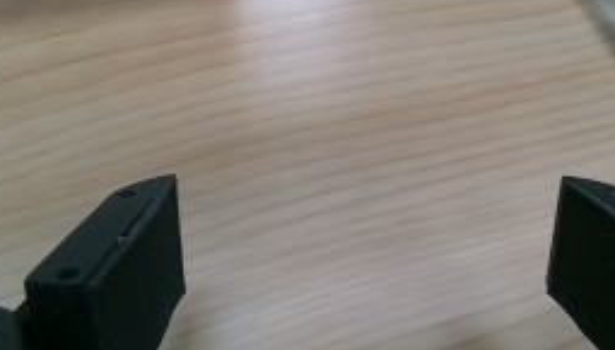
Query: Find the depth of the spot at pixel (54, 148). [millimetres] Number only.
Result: 136
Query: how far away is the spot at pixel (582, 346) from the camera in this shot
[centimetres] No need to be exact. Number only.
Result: 11
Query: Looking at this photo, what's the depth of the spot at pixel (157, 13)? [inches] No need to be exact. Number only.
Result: 7
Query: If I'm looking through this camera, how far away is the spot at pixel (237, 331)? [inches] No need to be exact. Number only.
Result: 4
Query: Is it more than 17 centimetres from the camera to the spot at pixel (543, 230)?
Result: No.
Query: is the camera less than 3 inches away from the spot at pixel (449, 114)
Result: No.
